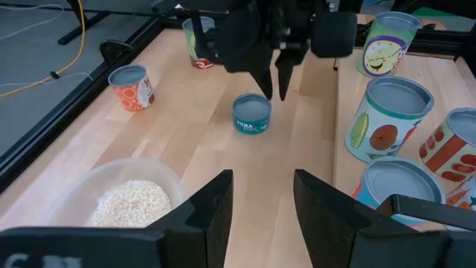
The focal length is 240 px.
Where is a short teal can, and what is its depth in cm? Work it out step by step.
Position in the image: (251, 105)
Edge pixels: (252, 93), (252, 134)
Size in pixels = 134 - 93 = 41 px
Real size ~ 6.6 cm
Depth = focal length * real size / size in pixels = 240 * 6.6 / 41 = 38.6 cm
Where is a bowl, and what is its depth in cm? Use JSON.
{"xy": [75, 208], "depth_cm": 28.6}
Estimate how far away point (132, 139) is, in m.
0.398
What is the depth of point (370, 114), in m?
0.255
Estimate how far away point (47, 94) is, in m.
1.827
